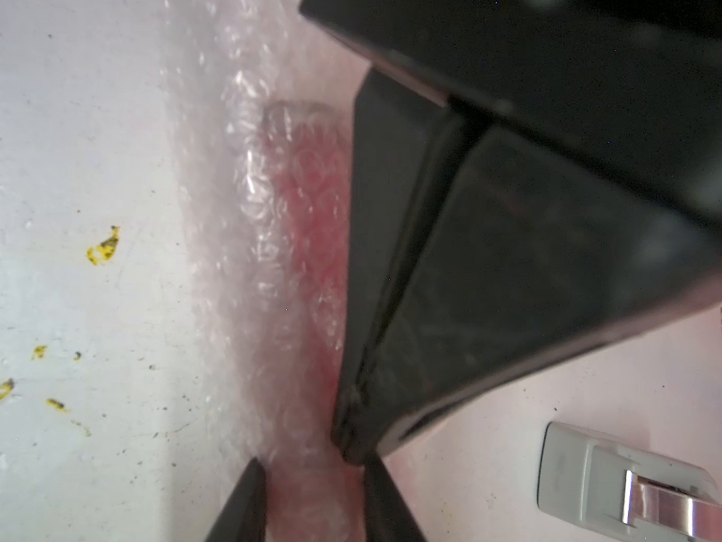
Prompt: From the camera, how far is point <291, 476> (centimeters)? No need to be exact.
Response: 9 centimetres.

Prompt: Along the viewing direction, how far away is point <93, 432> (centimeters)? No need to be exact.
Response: 11 centimetres.

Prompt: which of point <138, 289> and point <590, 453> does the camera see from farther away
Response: Point <590, 453>.

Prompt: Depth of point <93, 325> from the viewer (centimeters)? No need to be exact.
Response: 11 centimetres.

